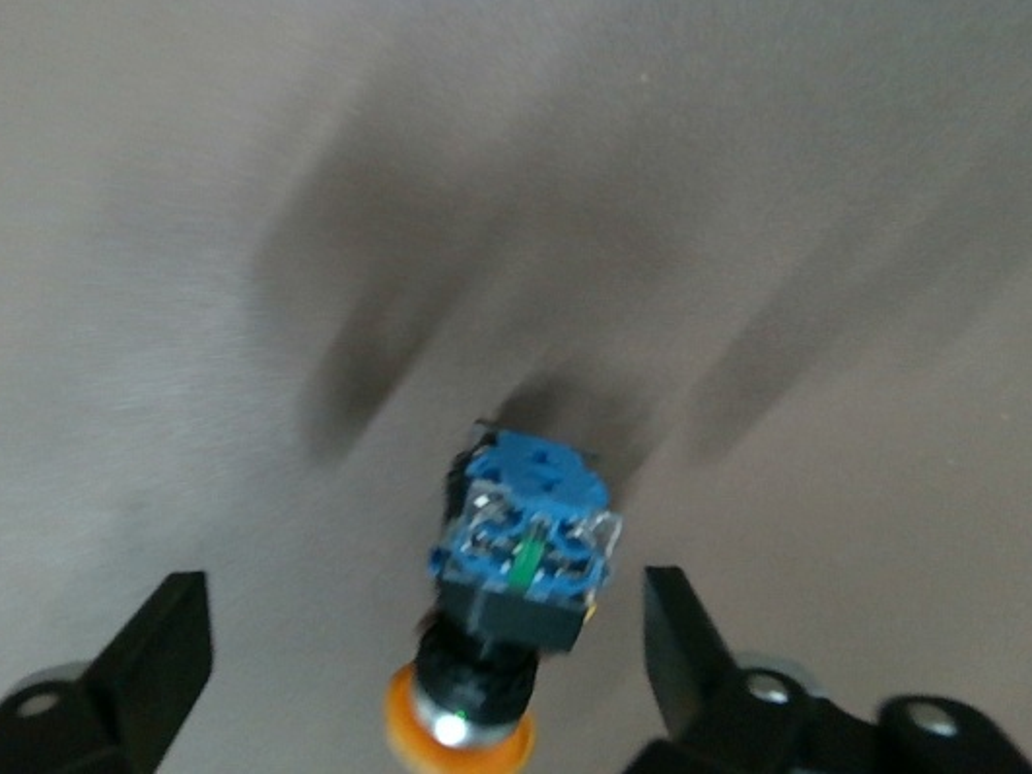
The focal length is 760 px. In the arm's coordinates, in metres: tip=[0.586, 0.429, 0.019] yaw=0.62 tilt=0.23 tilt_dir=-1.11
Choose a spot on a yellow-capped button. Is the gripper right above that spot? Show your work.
Yellow-capped button: pixel (523, 549)
Where the gripper would land: (436, 516)
Gap right in the picture ≈ 0.020 m
Gap up in the picture ≈ 0.018 m (measured parallel to the ground, though from here the point appears below the landing spot)
Picture right, in the arm's axes = (cos(yaw), sin(yaw)) = (cos(0.62), sin(0.62)) = (0.814, 0.581)
Picture up, in the arm's axes = (-sin(yaw), cos(yaw)) = (-0.581, 0.814)
Move = gap right · picture right + gap up · picture up = 0.020 · (0.814, 0.581) + 0.018 · (-0.581, 0.814) = (0.006, 0.026) m
Goal = tip + move = (0.586, 0.429) + (0.006, 0.026) = (0.592, 0.455) m
Length of the move = √(0.006² + 0.026²) = 0.027 m
Lined up (within 0.02 m)? 0.027 ≥ 0.02, so no
